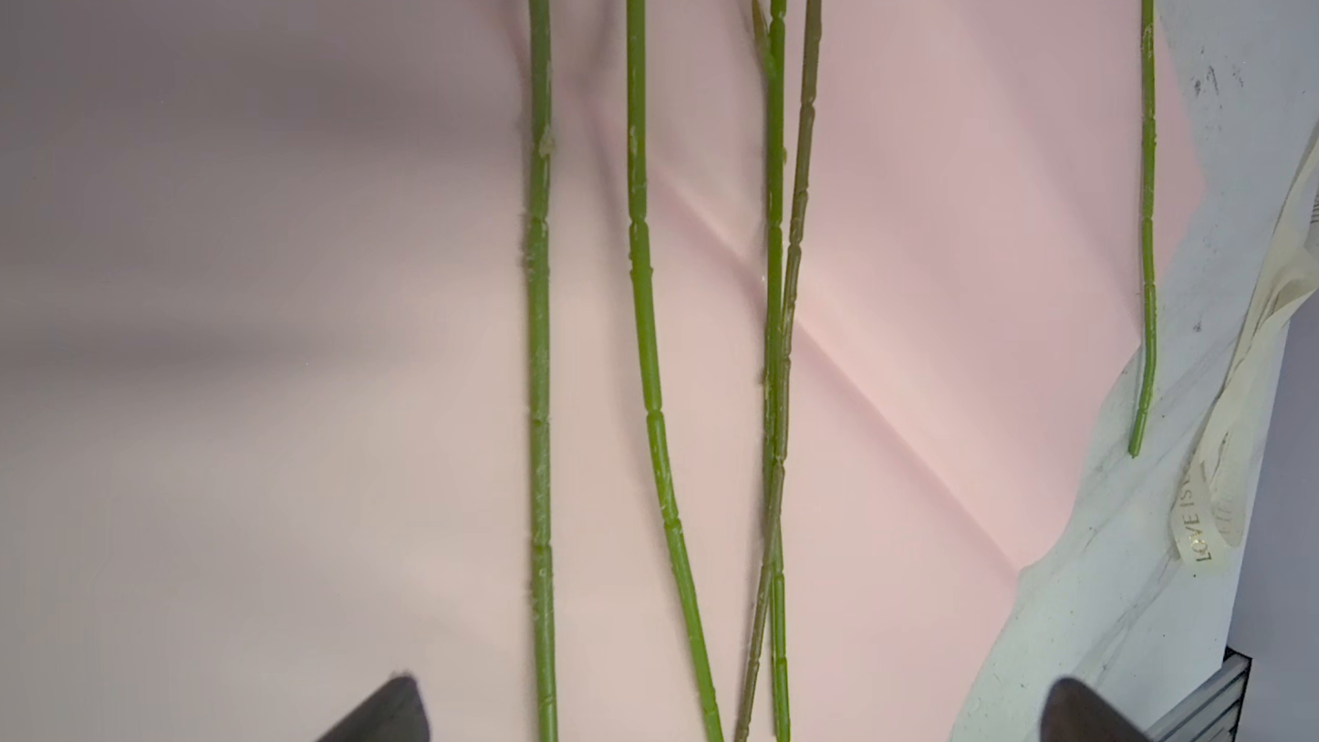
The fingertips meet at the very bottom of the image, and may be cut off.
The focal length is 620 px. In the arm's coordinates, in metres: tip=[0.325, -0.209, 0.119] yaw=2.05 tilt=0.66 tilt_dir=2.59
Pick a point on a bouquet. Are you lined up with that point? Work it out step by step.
Bouquet: pixel (638, 205)
Spot straight below the gripper: (543, 513)
Offset right in the picture ≈ 0.028 m
Offset up in the picture ≈ 0.080 m
Picture right, in the arm's axes = (cos(yaw), sin(yaw)) = (cos(2.05), sin(2.05)) = (-0.461, 0.887)
Picture up, in the arm's axes = (-sin(yaw), cos(yaw)) = (-0.887, -0.461)
Move = offset right · picture right + offset up · picture up = 0.028 · (-0.461, 0.887) + 0.080 · (-0.887, -0.461) = (-0.084, -0.012) m
Goal = tip + move = (0.325, -0.209) + (-0.084, -0.012) = (0.241, -0.221) m
Length of the move = √((-0.084)² + (-0.012)²) = 0.085 m
Lined up (within 0.02 m)? 0.085 ≥ 0.02, so no
